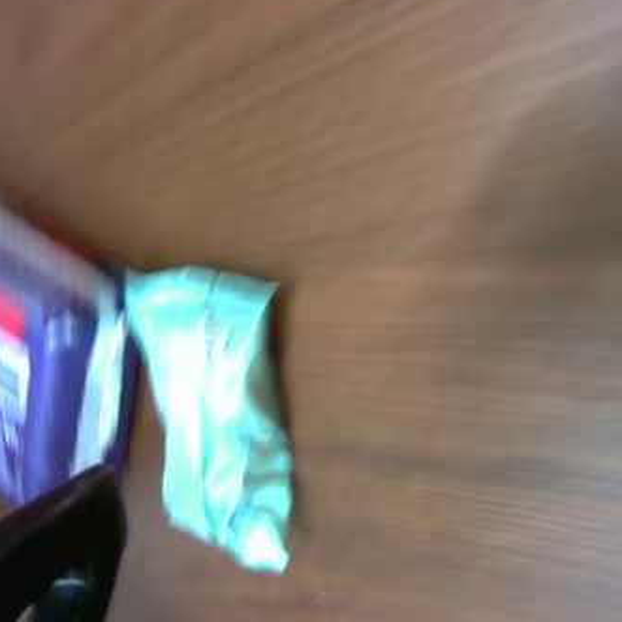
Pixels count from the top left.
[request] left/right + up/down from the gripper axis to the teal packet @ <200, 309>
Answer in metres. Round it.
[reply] 0.07 m to the left, 0.03 m down
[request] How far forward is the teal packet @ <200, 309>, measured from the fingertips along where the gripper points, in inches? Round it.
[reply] about 5 in
